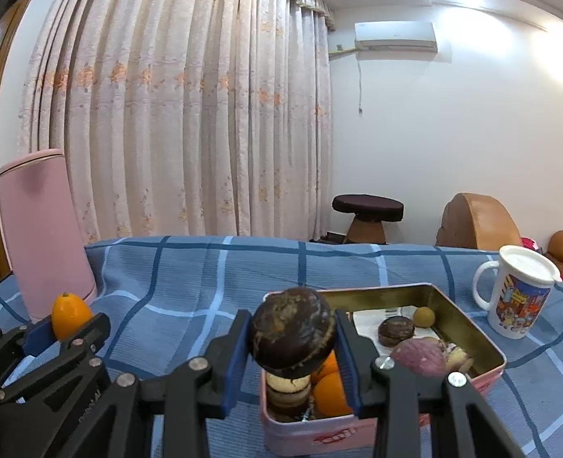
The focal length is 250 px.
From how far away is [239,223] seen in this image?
158.1 cm

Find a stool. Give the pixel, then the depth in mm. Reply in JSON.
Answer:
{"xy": [368, 216], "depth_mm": 1957}

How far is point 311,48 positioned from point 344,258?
92.57 inches

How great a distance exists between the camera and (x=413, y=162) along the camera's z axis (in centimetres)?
211.5

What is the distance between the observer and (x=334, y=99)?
235.2 cm

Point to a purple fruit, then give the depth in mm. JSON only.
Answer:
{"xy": [419, 356], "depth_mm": 145}

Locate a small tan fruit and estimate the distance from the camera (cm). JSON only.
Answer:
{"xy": [424, 316], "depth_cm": 23.7}

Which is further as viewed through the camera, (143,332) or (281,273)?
(281,273)

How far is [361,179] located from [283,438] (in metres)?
2.574

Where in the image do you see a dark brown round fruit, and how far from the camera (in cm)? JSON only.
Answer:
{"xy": [293, 334], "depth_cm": 9.3}

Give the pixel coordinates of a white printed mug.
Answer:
[518,293]

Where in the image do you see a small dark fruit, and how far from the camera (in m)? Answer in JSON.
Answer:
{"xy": [396, 330], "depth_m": 0.211}

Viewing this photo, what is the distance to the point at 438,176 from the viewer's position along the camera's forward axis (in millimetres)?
2001

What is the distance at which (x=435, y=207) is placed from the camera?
2.088 m

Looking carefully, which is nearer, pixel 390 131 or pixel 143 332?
pixel 143 332

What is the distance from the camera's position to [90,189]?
0.776 meters

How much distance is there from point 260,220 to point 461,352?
1.642 metres

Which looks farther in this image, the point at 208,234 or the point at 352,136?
the point at 352,136

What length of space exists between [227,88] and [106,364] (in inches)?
54.67

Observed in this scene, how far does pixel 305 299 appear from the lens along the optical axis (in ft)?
0.343

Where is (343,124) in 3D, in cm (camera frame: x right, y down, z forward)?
(63.7, -110.9, 239.5)

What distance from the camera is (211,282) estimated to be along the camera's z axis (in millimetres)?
314

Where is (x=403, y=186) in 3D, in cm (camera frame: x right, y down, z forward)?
(120.0, -44.4, 223.1)
